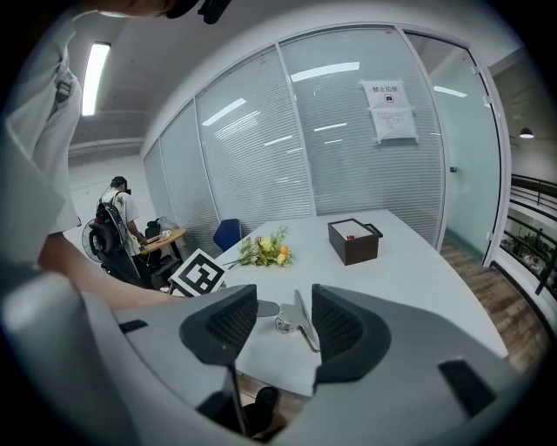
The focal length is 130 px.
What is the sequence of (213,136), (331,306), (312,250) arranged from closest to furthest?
(331,306) < (312,250) < (213,136)

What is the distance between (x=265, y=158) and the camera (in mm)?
1064

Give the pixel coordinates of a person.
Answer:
(118, 219)

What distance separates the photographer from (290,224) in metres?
0.996

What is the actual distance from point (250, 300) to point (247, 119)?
136.7 cm

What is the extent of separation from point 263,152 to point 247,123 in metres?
0.328

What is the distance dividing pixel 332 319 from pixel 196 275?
183mm

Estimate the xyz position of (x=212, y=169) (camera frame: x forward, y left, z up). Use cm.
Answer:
(131.8, 75.7, 59.4)

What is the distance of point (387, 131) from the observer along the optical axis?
0.646 m

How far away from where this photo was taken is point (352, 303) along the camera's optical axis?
6.8 centimetres

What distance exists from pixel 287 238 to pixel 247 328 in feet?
2.220

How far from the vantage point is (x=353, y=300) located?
0.233 feet

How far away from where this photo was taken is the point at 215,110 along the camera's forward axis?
106.5 centimetres

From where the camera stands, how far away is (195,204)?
1632 mm

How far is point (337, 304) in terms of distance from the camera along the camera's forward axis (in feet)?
0.240

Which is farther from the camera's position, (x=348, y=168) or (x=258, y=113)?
(x=258, y=113)

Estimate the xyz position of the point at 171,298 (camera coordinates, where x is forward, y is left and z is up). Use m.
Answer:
(0.151, 0.167, -0.116)

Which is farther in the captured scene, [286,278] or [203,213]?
[203,213]
